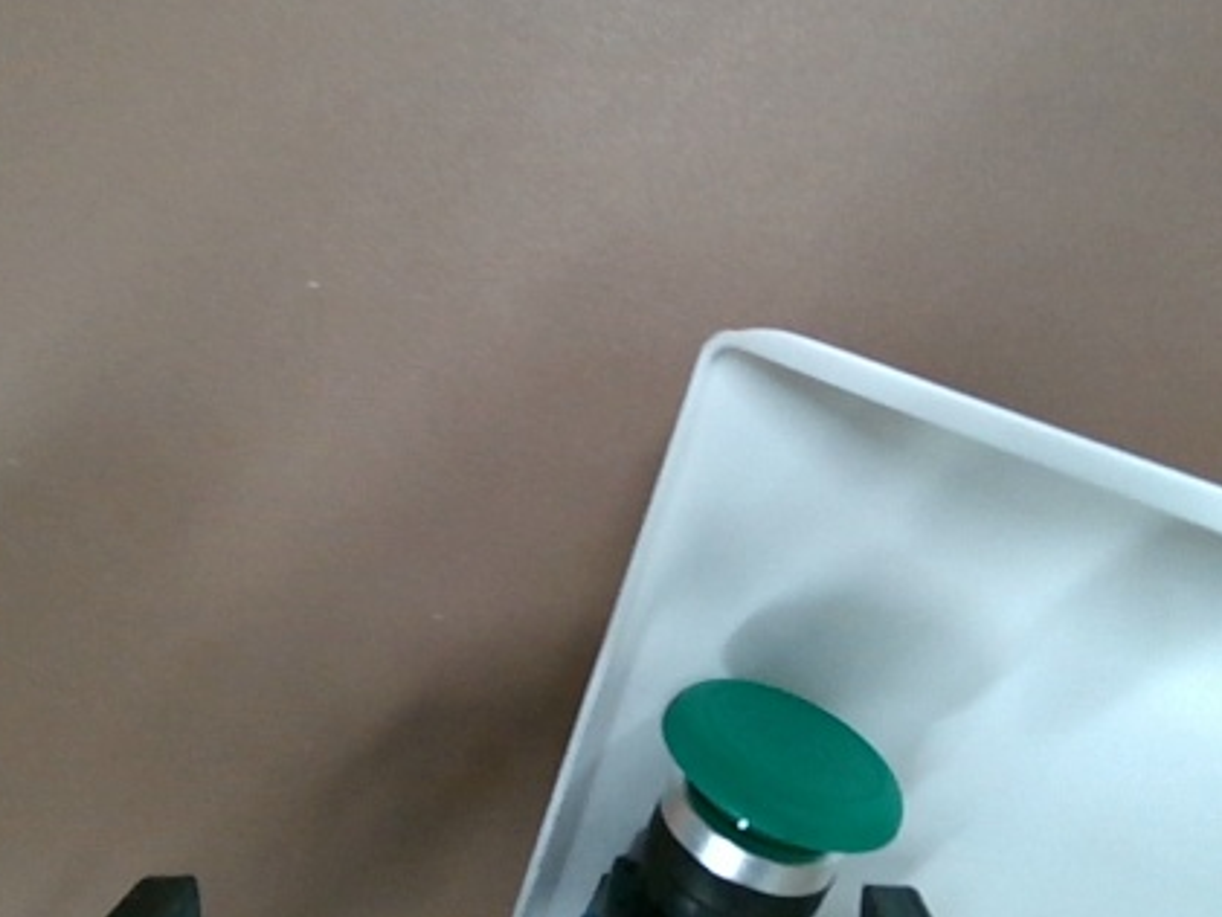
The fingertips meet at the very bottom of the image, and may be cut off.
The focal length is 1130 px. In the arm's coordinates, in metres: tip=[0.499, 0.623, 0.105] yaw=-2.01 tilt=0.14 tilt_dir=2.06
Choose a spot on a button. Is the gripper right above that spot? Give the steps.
Button: at (767, 808)
Going straight down, the gripper lands at: (567, 797)
Gap right in the image ≈ 0.033 m
Gap up in the image ≈ 0.017 m
Image right, in the arm's axes = (cos(yaw), sin(yaw)) = (cos(-2.01), sin(-2.01)) = (-0.425, -0.905)
Image up, in the arm's axes = (-sin(yaw), cos(yaw)) = (0.905, -0.425)
Move = gap right * image right + gap up * image up = 0.033 * (-0.425, -0.905) + 0.017 * (0.905, -0.425) = (0.001, -0.037) m
Goal = tip + move = (0.499, 0.623) + (0.001, -0.037) = (0.500, 0.586) m
Distance to move = sqrt(0.001^2 + (-0.037)^2) = 0.037 m
Lined up (within 0.02 m)? 0.037 >= 0.02, so no
